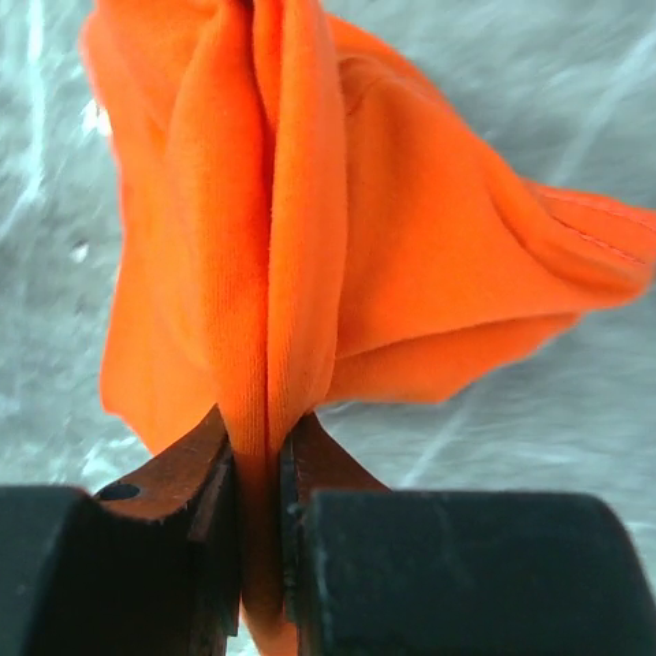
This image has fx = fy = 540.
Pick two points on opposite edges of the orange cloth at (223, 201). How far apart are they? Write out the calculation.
Physical size ≈ 22.3 cm
Endpoints: (89, 71), (430, 401)
Apparent size = √((430 - 89)² + (401 - 71)²) = 475 px
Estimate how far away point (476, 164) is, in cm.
20.7
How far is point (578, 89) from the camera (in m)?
0.22
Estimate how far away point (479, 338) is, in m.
0.23
